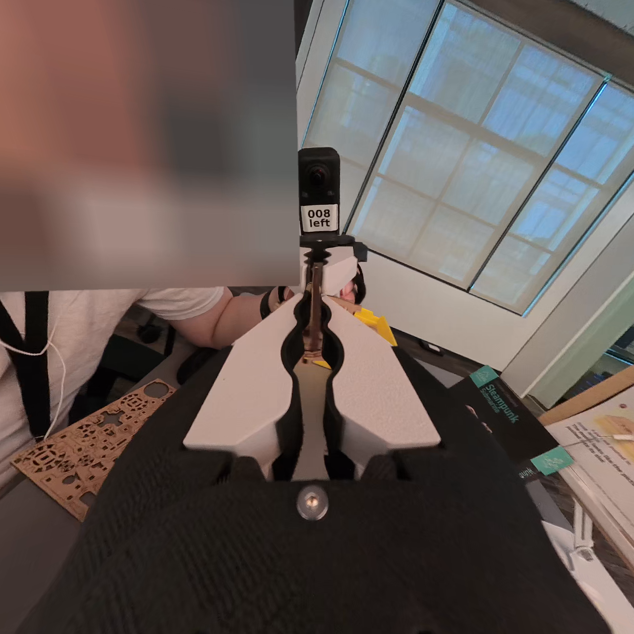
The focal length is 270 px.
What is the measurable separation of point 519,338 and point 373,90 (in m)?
3.04

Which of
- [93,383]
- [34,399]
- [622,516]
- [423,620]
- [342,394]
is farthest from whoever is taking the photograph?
[93,383]

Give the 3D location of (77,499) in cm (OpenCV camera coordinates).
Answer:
(-22.5, 17.2, 25.0)

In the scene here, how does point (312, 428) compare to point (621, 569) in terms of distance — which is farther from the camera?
point (621, 569)

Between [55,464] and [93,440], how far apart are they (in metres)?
0.03

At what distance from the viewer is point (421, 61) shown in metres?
2.33

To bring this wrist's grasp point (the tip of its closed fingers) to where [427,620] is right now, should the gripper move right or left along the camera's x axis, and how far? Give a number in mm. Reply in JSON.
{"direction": "right", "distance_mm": 17}

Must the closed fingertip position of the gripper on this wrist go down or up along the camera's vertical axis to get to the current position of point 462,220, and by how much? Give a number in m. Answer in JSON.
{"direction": "up", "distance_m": 0.996}

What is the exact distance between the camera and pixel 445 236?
2848mm

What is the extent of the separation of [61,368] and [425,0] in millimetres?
3458

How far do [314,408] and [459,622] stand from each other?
459 millimetres

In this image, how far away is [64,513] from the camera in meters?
0.24

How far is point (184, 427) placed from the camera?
6.8 centimetres

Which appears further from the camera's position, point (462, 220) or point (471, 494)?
point (462, 220)

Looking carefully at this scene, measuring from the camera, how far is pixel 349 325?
106mm

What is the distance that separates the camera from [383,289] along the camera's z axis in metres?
3.01

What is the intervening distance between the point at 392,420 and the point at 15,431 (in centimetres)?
39.0

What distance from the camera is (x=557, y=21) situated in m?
2.10

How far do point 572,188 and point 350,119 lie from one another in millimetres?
2268

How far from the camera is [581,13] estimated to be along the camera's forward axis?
2049 mm

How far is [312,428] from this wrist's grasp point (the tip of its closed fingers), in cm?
34.5

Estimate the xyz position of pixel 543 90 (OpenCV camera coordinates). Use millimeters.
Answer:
(1998, -1995, 2345)

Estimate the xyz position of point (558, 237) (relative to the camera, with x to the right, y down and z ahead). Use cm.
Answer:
(250.8, -82.4, 275.9)

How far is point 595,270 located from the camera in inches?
106.11

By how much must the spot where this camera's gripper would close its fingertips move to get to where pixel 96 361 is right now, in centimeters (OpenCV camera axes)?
(-28.7, 7.2, 19.5)

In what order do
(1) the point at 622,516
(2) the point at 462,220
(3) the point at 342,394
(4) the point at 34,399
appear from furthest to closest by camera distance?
(2) the point at 462,220 → (1) the point at 622,516 → (4) the point at 34,399 → (3) the point at 342,394

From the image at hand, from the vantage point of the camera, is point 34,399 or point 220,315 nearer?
point 34,399
